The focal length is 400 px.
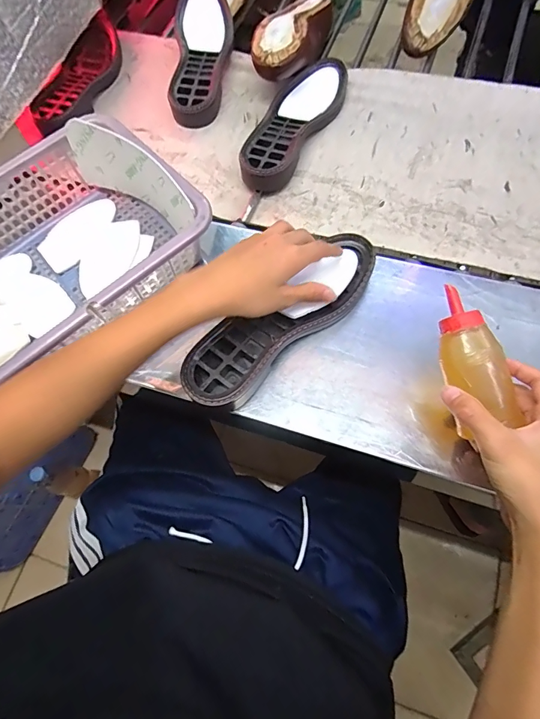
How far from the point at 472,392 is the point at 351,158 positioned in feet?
1.287

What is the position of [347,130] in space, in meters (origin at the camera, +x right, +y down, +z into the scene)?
(0.113, -0.334, 0.582)

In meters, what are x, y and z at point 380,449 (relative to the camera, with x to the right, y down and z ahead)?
(0.109, 0.088, 0.392)

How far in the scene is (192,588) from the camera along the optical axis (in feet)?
1.106

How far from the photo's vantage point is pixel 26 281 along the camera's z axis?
485 millimetres

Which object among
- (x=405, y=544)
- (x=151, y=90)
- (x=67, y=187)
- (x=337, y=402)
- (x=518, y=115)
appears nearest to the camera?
(x=337, y=402)

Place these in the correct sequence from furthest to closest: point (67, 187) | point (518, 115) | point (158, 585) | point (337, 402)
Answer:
point (518, 115) > point (67, 187) > point (337, 402) > point (158, 585)

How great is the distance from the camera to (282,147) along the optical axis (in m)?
0.556

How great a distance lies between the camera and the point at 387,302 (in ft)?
1.479

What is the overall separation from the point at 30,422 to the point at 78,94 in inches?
22.61

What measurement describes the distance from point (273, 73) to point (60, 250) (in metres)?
0.383

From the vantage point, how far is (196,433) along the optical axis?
53.5 cm

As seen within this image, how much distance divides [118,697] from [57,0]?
72.8 centimetres

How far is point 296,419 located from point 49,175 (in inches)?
16.56

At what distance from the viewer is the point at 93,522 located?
43.5 cm

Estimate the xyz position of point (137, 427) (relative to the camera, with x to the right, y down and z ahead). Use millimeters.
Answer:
(-187, 96, 560)

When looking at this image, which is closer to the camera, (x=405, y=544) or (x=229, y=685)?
(x=229, y=685)

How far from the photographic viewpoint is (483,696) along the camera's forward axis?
274mm

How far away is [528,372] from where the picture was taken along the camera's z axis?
0.342m

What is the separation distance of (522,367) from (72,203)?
0.554m

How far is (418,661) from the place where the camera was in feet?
2.853

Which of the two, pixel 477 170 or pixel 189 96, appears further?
pixel 189 96

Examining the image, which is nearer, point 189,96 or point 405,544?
point 189,96
